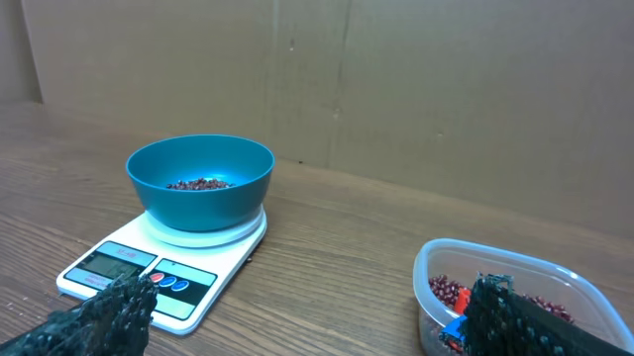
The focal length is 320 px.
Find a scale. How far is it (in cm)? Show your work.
Position in the image: (190, 261)
Edges: (56, 279), (237, 269)
Size in the image = √((237 − 56)² + (279 − 269)²) = 181 px
Actual size ≈ 17.4 cm
Depth = focal length × actual size ÷ size in the image = 320 × 17.4 ÷ 181 = 30.8 cm
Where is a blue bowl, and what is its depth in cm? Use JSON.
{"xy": [230, 158], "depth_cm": 46.4}
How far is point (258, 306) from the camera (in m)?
0.324
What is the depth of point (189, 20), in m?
0.644
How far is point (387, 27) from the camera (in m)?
0.531
